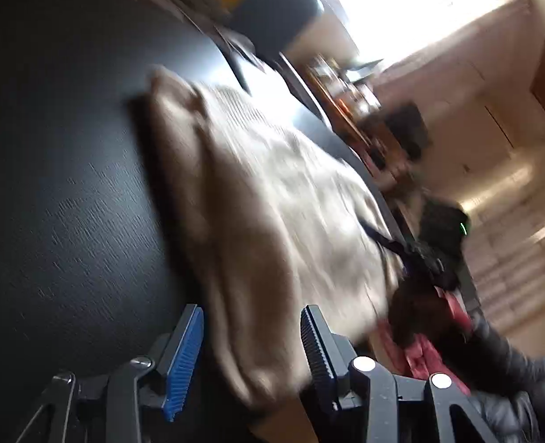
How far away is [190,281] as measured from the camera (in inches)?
6.85

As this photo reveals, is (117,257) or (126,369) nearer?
(126,369)

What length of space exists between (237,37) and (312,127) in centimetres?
49.1

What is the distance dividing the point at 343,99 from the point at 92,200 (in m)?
1.726

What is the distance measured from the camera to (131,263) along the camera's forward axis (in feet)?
0.475

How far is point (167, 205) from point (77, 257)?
8.2cm

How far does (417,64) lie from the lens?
1565 mm

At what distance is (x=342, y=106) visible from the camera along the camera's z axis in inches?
63.52

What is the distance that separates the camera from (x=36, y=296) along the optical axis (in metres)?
0.091

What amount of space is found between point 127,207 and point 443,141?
11.934 feet

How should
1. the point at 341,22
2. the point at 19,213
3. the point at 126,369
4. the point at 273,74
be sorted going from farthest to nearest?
the point at 341,22
the point at 273,74
the point at 19,213
the point at 126,369

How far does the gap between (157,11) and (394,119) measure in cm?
271.2

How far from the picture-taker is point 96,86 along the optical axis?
181mm

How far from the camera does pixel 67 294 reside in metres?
0.105

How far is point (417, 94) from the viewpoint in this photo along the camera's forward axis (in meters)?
2.187

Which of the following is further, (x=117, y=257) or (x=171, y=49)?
(x=171, y=49)

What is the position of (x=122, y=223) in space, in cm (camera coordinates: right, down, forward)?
(-9.3, 0.0, 15.3)

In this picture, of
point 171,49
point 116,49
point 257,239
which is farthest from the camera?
point 171,49

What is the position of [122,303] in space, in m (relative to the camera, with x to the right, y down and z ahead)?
(-0.082, 0.044, 0.129)

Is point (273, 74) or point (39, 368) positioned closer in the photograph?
point (39, 368)

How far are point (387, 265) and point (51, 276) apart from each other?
37.2 cm

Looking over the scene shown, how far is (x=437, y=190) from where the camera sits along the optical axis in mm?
3020

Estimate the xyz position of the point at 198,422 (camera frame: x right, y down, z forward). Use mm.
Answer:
(-43, 121, 127)
